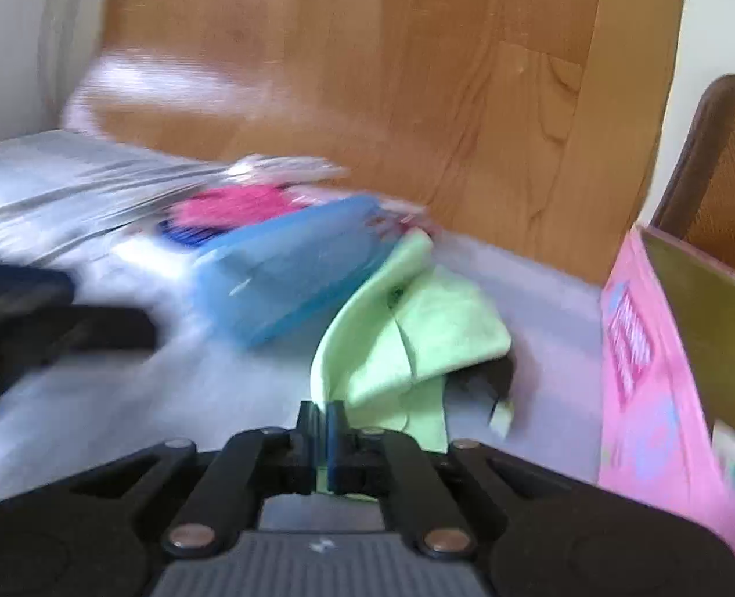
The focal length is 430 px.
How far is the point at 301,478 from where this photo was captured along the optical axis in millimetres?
88

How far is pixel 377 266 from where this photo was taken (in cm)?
25.2

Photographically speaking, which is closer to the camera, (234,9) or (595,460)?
(595,460)

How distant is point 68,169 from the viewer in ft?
1.240

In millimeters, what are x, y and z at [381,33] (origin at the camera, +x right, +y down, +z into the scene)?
(20, -263, 372)

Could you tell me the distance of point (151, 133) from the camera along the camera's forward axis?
0.491 m

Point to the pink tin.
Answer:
(642, 355)

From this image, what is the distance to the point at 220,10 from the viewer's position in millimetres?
415

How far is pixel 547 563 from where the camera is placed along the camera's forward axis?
4.8cm

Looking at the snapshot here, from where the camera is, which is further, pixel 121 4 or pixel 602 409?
pixel 121 4

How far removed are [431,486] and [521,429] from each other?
0.144 meters

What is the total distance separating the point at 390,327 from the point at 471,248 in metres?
0.212

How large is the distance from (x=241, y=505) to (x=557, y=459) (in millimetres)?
171

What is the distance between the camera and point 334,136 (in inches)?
17.17

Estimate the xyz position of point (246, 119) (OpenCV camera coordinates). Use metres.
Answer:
(-0.137, -0.210, 0.458)

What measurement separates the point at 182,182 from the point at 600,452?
0.405 meters

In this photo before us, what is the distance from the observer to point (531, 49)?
329 millimetres
